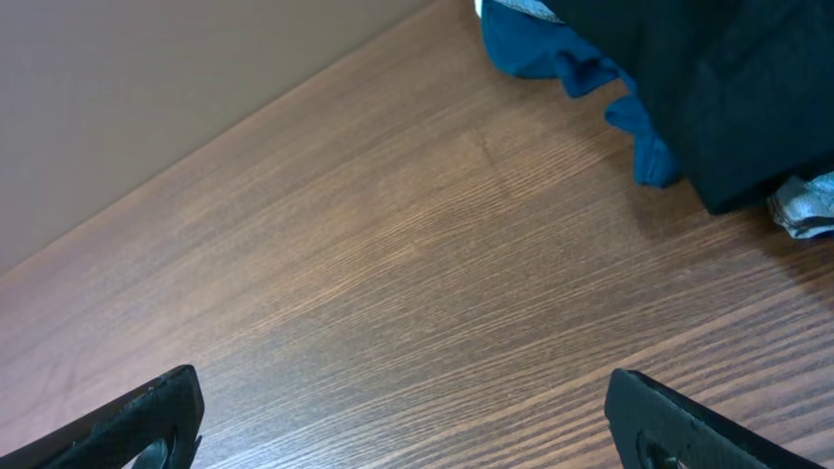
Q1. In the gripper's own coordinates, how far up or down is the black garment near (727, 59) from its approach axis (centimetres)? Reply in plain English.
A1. In gripper coordinates, the vertical correction needed to align with the black garment near (727, 59) is 6.4 centimetres up.

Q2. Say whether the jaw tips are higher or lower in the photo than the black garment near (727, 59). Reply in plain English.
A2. In the photo, the jaw tips appear lower than the black garment near (727, 59).

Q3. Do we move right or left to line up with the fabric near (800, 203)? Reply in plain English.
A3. With the gripper as reference, the fabric near (800, 203) sits to the right.

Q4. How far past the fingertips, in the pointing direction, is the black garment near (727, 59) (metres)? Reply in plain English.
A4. The forward offset of the black garment near (727, 59) from the gripper's fingertips along the gripper's axis is 0.135 metres.

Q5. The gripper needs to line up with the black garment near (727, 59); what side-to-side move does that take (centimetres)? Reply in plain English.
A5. Compared with the fingertips, the black garment near (727, 59) sits off to the side by 14.2 centimetres to the right.

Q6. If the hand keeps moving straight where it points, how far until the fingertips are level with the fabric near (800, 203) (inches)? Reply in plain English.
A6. In the gripper's forward direction, the gap from the tips to the fabric near (800, 203) measures 3.8 inches.

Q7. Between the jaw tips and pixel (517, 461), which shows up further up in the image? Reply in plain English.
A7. The jaw tips are further up in the image.

